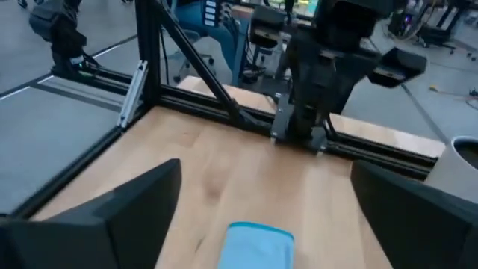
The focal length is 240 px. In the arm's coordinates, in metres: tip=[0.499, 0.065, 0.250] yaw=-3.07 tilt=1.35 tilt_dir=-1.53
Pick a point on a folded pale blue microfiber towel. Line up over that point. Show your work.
Folded pale blue microfiber towel: at (257, 245)
Where the gripper would land: below the image
Offset right in the image ≈ 0.052 m
Offset up in the image ≈ 0.115 m
Image right, in the arm's axes = (cos(yaw), sin(yaw)) = (cos(-3.07), sin(-3.07)) = (-0.997, -0.072)
Image up, in the arm's axes = (-sin(yaw), cos(yaw)) = (0.072, -0.997)
Move = offset right × image right + offset up × image up = 0.052 × (-0.997, -0.072) + 0.115 × (0.072, -0.997) = (-0.044, -0.118) m
Target = tip + move = (0.499, 0.065) + (-0.044, -0.118) = (0.455, -0.053) m
Distance to move = √((-0.044)² + (-0.118)²) = 0.126 m
Lined up before the move (within 0.02 m)? 0.126 ≥ 0.02, so no
